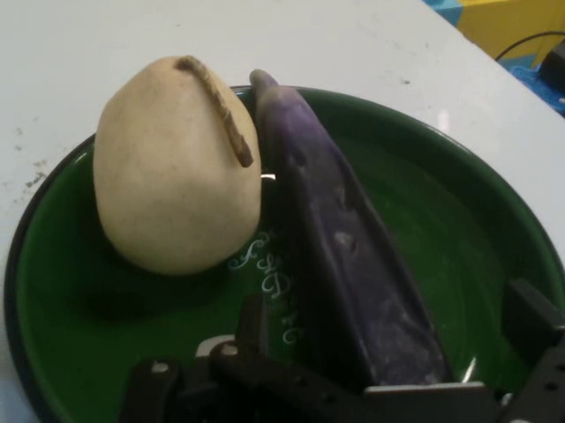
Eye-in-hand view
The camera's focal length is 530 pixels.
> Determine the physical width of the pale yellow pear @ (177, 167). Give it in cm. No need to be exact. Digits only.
6
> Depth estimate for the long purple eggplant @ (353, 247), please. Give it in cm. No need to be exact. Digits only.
21
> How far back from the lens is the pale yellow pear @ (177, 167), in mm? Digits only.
186
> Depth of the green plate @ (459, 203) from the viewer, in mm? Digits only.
268
